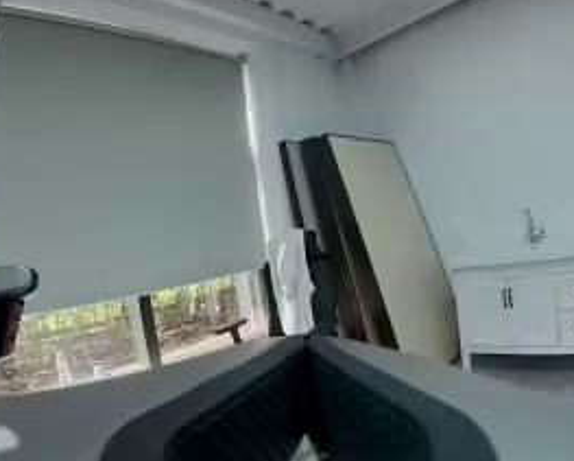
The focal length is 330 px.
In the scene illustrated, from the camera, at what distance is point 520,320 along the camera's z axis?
1.779 m

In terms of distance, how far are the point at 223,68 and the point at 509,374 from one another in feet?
9.855

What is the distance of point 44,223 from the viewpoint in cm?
156.6

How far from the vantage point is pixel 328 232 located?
2295mm

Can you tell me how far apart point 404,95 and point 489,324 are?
6.475 feet

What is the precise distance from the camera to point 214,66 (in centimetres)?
230.9

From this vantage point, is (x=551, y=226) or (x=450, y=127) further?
(x=450, y=127)

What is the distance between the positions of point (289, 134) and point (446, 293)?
179.9 cm

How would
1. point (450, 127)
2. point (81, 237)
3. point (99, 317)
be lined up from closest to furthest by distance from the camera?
point (81, 237) → point (99, 317) → point (450, 127)

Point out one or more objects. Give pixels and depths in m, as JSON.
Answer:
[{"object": "cabinet", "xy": [542, 304], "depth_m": 1.670}]

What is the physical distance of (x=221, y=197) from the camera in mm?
2314

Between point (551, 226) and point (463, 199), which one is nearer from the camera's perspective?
point (551, 226)

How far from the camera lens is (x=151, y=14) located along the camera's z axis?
5.814ft

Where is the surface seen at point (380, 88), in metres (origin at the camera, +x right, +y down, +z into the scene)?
(0.865, -1.305, 2.783)

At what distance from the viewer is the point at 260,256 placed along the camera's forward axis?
251.1cm

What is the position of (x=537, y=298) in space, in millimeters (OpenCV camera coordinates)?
(1494, 459, 1688)

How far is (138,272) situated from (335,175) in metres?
1.374

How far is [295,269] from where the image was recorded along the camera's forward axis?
194.8 cm
